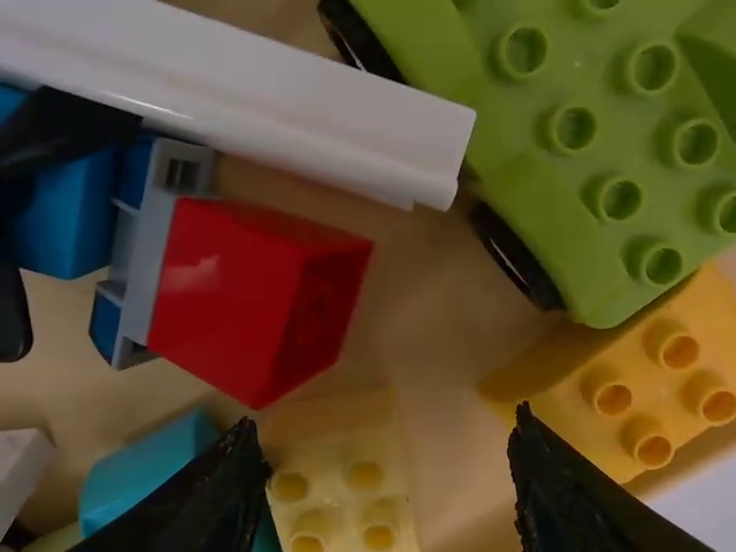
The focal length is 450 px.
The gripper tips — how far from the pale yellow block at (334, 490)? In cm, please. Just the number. 1.6
